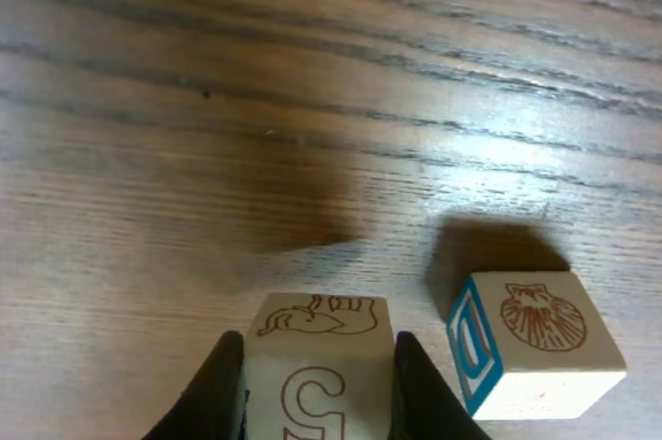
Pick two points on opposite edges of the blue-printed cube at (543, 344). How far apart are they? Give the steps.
Actual size ≈ 4.2 cm
Opposite edges: (450, 346), (615, 343)
Size in pixels = √((615 - 450)² + (346 - 343)²) = 165 px
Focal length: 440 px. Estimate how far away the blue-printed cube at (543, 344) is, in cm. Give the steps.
Depth = focal length × actual size / size in pixels = 440 × 4.2 / 165 = 11.2 cm
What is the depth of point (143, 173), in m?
0.10
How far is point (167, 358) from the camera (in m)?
0.15
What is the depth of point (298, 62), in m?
0.08
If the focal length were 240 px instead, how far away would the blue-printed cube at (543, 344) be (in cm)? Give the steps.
Depth = focal length × actual size / size in pixels = 240 × 4.2 / 165 = 6.1 cm
